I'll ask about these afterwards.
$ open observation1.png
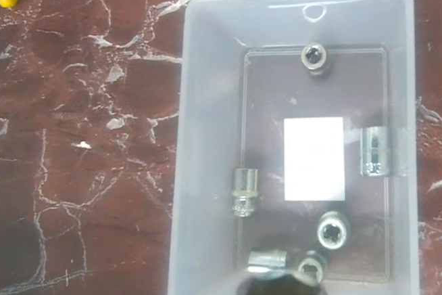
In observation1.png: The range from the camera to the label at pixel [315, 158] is 0.27 m.
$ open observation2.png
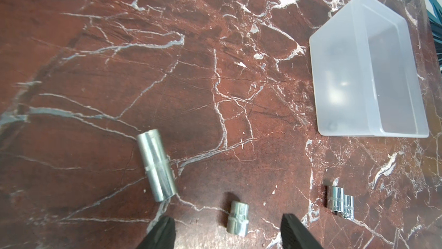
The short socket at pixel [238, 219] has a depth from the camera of 0.15 m.
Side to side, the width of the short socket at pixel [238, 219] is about 0.02 m.
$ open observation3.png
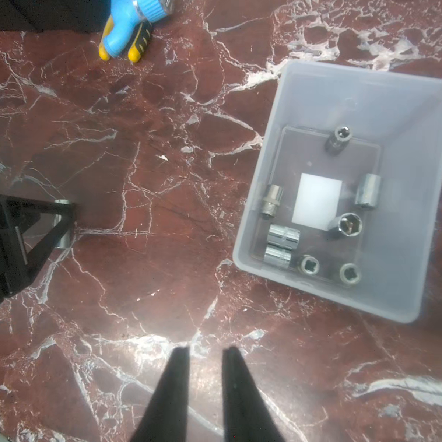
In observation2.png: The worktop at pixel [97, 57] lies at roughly 0.14 m from the camera.
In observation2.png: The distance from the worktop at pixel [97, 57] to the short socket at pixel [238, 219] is 0.16 m.
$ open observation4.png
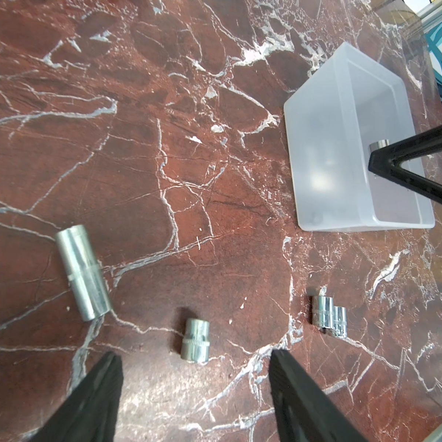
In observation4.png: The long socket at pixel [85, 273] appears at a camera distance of 0.13 m.
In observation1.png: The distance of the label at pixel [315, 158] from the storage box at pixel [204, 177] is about 0.07 m.
